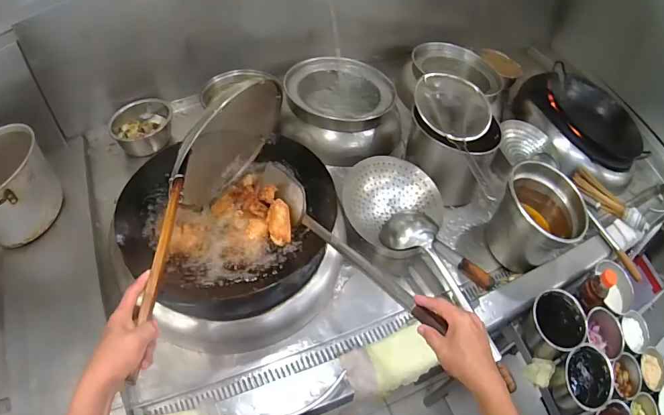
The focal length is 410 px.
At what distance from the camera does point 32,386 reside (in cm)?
64.9

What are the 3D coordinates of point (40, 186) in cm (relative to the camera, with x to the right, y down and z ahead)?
(-71.5, -8.1, 84.1)

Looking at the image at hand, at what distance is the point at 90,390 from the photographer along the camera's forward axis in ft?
1.179

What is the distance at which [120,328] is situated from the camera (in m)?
0.425

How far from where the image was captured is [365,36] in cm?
164.3

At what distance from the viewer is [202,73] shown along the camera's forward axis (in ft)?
4.092

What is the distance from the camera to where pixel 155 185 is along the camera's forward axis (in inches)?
34.06

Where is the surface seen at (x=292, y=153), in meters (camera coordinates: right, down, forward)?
(-0.085, -0.121, 0.923)

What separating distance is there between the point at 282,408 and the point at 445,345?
0.365m

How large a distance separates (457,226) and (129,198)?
0.818m

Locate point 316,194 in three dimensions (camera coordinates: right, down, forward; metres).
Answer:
(-0.032, -0.026, 0.845)

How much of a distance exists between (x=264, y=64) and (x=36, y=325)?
1.029 meters

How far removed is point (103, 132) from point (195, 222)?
0.737 m

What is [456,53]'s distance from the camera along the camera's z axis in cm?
143.8

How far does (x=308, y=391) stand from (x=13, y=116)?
1.133 meters

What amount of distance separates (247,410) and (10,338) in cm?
60.4

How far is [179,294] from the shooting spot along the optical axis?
2.210 ft

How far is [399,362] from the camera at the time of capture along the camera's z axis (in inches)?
30.27
